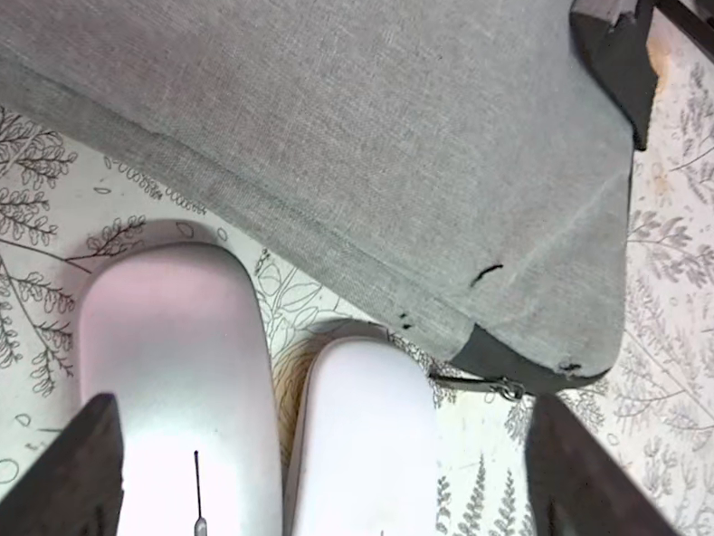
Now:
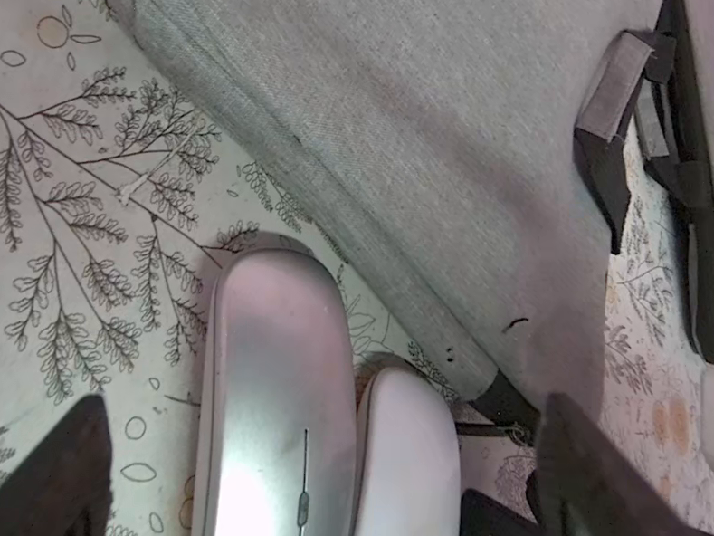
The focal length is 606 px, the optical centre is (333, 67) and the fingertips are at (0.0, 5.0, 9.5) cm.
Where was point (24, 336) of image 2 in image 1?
out of view
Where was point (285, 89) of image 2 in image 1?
[106, 70]
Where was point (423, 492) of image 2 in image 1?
[384, 473]
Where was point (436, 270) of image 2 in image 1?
[366, 235]
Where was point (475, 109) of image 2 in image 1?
[409, 26]
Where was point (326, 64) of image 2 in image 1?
[168, 25]
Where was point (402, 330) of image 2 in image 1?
[345, 300]
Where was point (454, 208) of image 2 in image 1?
[387, 155]
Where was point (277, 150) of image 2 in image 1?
[118, 142]
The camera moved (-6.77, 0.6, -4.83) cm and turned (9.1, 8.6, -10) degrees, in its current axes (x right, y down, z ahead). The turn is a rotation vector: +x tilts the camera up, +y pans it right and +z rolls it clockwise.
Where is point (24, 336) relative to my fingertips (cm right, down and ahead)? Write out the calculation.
Match in image 1: out of view, so can't triangulate
Depth ≈ 15.9 cm
Right of the camera ≈ -8.1 cm
Down from the camera ≈ 6.6 cm
From the fingertips = (right, down, depth) - fingertips = (-8.1, 6.6, 15.9) - (0.0, 5.0, 9.5) = (-8.1, 1.6, 6.4) cm
Between the fingers? no
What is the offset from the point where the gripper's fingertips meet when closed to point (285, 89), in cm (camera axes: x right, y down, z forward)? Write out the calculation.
Match in image 1: (106, 70)
Lens distortion: small
Without the rotation = (106, 70) rotated by (-9.1, -8.6, 10) degrees = (-13, 119)
Parallax in x = -13 - 285 = -298 px
Pixels from centre = -13 - 333 = -346 px
Depth = (focal length * move right - pixels from centre * move ahead) / parallax = (606 * (-6.77) - (-346) * (-4.83)) / (-298) = (-4102.62 - 1671.18) / (-298) = -5773.8 / (-298) = 19.4 cm
Right of the camera = (x - centre x) * depth / focal length = (285 - 333) * 19.4 / 606 = -1.5 cm
Down from the camera = (y - centre y) * depth / focal length = (89 - 67) * 19.4 / 606 = 0.7 cm
From the fingertips = (right, down, depth) - fingertips = (-1.5, 0.7, 19.4) - (0.0, 5.0, 9.5) = (-1.5, -4.3, 9.9) cm
Between the fingers? no
